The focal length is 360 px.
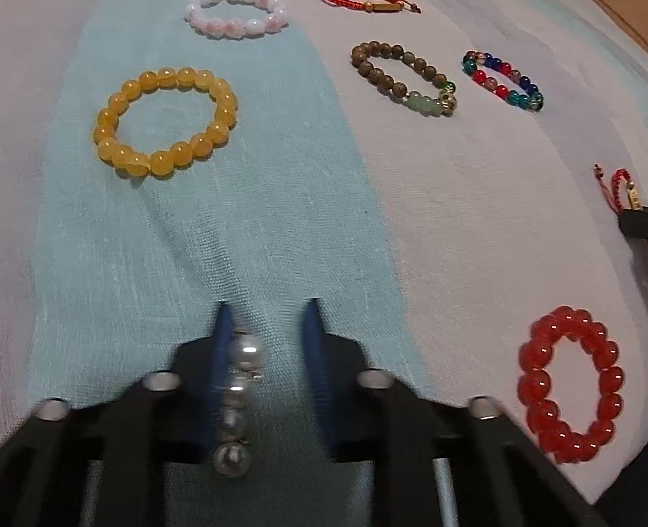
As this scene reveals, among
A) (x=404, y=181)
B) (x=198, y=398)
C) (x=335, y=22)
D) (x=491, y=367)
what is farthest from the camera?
(x=335, y=22)

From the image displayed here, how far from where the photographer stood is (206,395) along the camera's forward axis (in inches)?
2.97

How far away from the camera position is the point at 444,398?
118 mm

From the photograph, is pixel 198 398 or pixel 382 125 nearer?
pixel 198 398

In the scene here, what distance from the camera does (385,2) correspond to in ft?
0.80

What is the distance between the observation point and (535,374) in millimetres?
126

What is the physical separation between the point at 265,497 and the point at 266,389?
36 millimetres

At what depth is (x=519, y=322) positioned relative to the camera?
13.7 cm

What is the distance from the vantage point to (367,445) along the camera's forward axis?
7.2cm

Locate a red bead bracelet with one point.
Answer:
(568,385)

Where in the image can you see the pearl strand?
(241, 390)

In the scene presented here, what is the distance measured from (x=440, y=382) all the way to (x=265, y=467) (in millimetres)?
65

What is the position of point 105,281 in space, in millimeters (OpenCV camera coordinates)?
(-74, 8, 108)

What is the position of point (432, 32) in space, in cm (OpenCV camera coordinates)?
(9.2, -17.4, 23.1)

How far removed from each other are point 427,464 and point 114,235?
0.12 m

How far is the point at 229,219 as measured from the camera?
0.420 ft

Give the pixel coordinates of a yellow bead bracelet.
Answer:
(167, 122)

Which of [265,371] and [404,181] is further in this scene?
[404,181]

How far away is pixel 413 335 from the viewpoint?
0.411ft

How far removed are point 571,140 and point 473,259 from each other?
16.4cm
